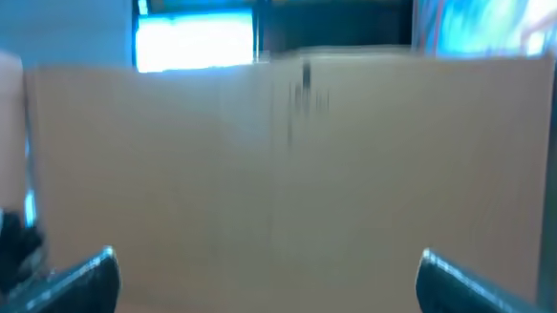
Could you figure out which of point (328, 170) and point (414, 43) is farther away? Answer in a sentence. Point (414, 43) is deeper.
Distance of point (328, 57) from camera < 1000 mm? yes
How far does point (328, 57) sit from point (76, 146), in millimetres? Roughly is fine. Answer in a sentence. It's about 839 mm.
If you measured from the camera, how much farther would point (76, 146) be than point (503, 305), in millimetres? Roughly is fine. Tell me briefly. About 920 mm.
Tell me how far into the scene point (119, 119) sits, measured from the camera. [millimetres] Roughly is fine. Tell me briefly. About 946 mm from the camera.
